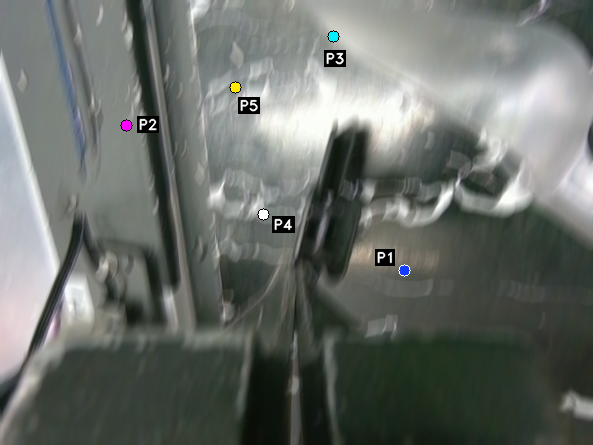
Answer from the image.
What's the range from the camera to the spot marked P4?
~22.2 cm

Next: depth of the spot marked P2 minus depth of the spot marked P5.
~3.6 cm

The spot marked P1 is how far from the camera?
~19.9 cm

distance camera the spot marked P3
~17.4 cm

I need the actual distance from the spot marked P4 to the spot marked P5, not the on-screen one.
~7.4 cm

